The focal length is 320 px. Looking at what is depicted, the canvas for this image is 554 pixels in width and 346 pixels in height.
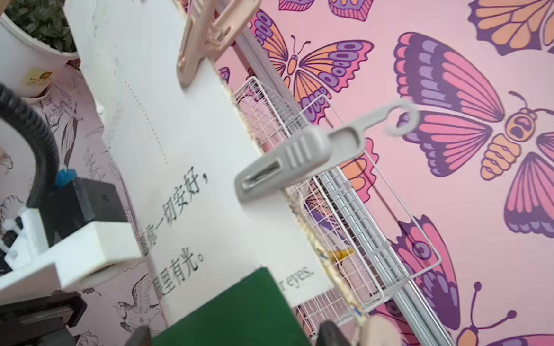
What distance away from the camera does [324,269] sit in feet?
0.41

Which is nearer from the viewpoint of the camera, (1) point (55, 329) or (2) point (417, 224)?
(1) point (55, 329)

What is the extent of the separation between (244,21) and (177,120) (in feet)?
0.20

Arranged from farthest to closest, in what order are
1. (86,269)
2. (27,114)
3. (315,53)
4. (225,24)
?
(315,53) > (225,24) > (86,269) > (27,114)

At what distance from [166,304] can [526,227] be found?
425 mm

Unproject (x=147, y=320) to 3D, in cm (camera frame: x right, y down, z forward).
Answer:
(-23.3, 24.4, 54.8)

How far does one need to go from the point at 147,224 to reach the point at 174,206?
27 millimetres

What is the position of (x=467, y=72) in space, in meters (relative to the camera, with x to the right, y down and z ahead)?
(0.249, -0.127, 0.460)

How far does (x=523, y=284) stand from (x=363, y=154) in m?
0.23

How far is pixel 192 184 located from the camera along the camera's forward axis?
16.3cm

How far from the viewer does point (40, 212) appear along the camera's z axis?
14.7 centimetres

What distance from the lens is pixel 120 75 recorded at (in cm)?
21.0

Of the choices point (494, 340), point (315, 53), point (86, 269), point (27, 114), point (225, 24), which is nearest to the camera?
point (27, 114)

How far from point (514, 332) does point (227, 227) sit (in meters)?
0.41

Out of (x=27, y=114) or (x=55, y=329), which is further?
(x=55, y=329)

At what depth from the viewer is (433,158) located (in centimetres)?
46.4

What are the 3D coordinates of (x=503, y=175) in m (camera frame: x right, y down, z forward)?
(0.271, 0.002, 0.430)

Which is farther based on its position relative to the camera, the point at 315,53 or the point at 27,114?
the point at 315,53

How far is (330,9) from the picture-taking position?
55.5 cm

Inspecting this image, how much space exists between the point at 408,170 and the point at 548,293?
0.19m

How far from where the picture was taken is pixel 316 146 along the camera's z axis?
11.9 centimetres

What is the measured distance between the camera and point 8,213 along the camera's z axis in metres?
0.44

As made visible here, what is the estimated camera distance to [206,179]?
0.16 metres
